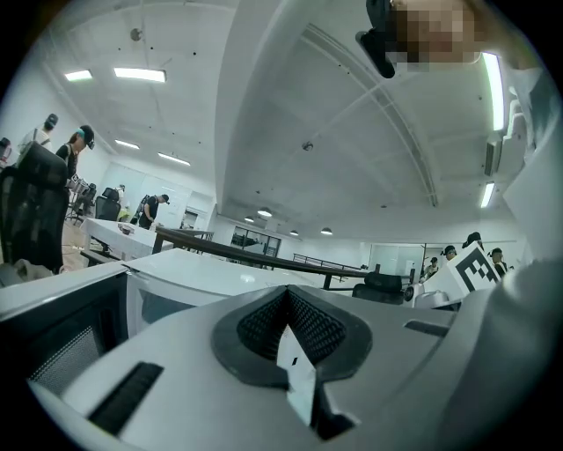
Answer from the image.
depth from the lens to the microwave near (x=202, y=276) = 22.1 cm.
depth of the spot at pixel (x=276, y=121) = 224.6 cm.
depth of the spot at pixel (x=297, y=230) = 663.7 cm.
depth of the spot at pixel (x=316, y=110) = 186.3 cm.
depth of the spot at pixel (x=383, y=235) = 521.7 cm.
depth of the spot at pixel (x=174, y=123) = 251.5 cm.
